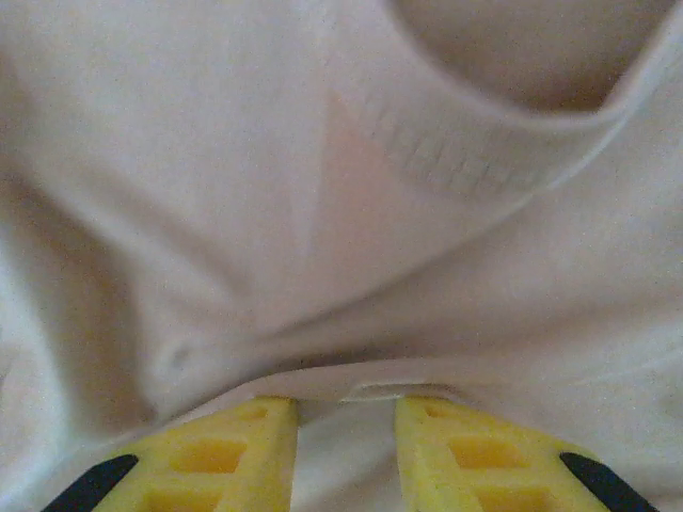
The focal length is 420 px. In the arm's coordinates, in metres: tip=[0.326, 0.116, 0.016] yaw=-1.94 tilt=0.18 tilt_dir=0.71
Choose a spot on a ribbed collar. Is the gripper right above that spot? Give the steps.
Ribbed collar: pixel (470, 160)
Spot straight below the gripper: (347, 409)
Offset right in the picture: about 0.021 m
Offset up in the picture: about 0.056 m
Picture right, in the arm's axes = (cos(yaw), sin(yaw)) = (cos(-1.94), sin(-1.94)) = (-0.361, -0.933)
Picture up, in the arm's axes = (-sin(yaw), cos(yaw)) = (0.933, -0.361)
Move = offset right * picture right + offset up * picture up = 0.021 * (-0.361, -0.933) + 0.056 * (0.933, -0.361) = (0.045, -0.040) m
Goal = tip + move = (0.326, 0.116) + (0.045, -0.040) = (0.371, 0.076) m
Distance to move = sqrt(0.045^2 + (-0.040)^2) = 0.060 m
Lined up (within 0.02 m)? 0.060 >= 0.02, so no
